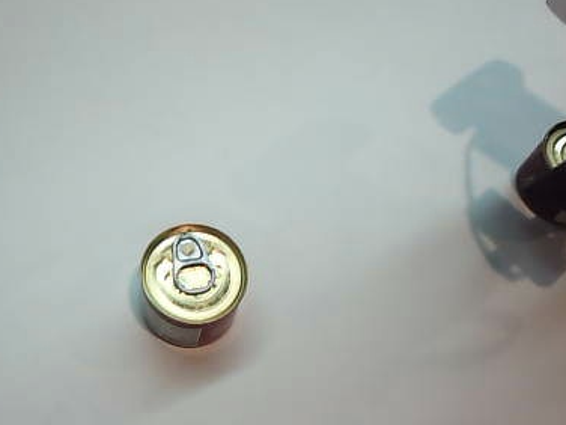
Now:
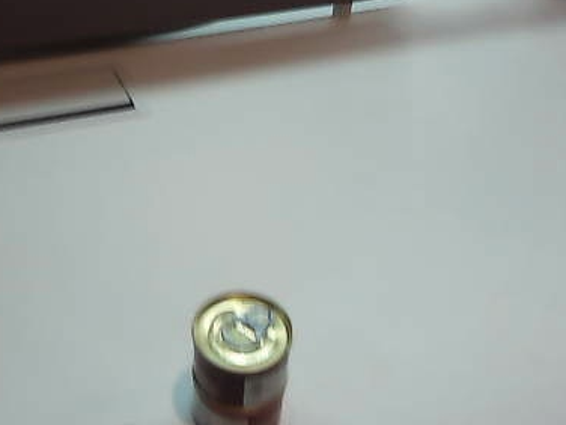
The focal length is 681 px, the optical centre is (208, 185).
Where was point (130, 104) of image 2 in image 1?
out of view
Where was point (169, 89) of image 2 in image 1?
out of view
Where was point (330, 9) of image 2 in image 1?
out of view
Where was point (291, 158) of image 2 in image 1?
out of view
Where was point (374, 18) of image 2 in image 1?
out of view
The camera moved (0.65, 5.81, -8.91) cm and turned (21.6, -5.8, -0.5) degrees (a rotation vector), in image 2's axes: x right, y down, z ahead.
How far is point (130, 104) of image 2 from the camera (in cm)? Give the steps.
Same point in image 1: out of view, so can't triangulate
Estimated depth ≈ 69.3 cm
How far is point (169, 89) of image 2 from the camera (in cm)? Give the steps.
Same point in image 1: out of view, so can't triangulate
Estimated depth ≈ 71.8 cm
